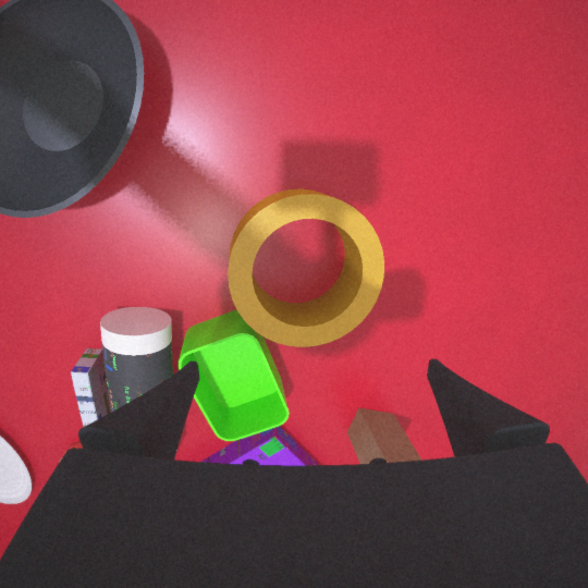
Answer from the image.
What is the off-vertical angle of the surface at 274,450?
90 deg

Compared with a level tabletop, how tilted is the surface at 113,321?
90 deg

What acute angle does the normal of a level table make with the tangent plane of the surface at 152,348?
51 deg

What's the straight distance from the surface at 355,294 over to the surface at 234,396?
14.7 cm

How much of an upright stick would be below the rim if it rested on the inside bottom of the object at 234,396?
4.5 cm

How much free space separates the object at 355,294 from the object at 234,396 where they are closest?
0.4 cm

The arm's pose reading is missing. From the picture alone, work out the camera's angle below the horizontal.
69 deg

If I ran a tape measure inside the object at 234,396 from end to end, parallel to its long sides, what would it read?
8.4 cm

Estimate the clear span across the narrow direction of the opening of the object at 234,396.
5.8 cm

